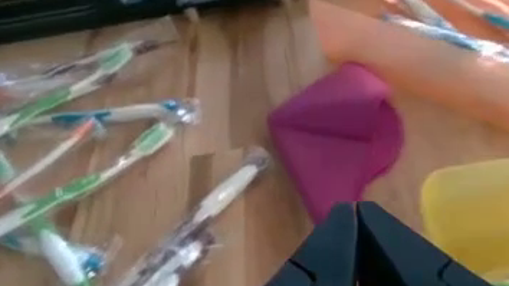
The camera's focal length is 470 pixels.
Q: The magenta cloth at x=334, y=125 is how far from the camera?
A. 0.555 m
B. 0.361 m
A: B. 0.361 m
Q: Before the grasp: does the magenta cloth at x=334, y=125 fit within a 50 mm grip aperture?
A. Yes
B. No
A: B. No
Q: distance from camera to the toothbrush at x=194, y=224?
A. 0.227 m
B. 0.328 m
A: B. 0.328 m
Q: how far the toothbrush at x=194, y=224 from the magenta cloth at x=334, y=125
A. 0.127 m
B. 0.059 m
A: A. 0.127 m
